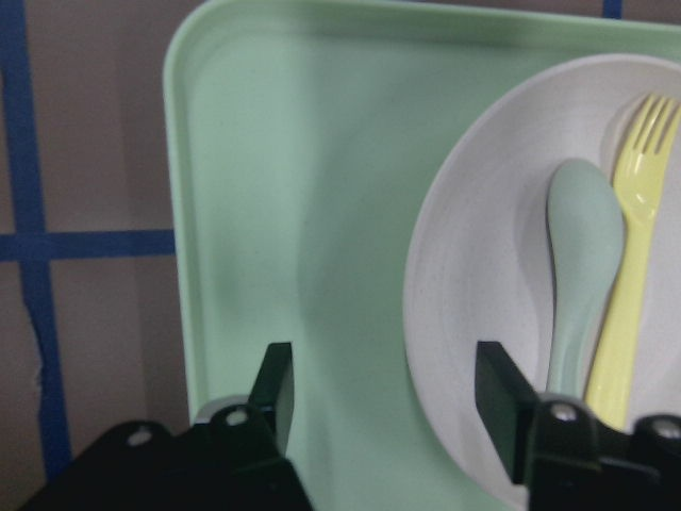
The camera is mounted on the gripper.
(1) The spot at (x=109, y=432) and the fork @ (x=632, y=234): which is further from the camera?
Solution: The fork @ (x=632, y=234), it's more distant.
(2) camera to the tray floor @ (x=298, y=192) distance pls
(Unit: mm)
Solution: Close to 199 mm.
(3) How far off is the spot at (x=196, y=360) from whoever took this picture in mm?
Solution: The camera is 187 mm from the spot at (x=196, y=360).
(4) What distance is there between the fork @ (x=632, y=234) and the tray floor @ (x=298, y=192) in mm?
Solution: Looks like 151 mm.
(5) How far off is the spot at (x=255, y=180) from whoever took this picture in mm?
Solution: That's 195 mm.
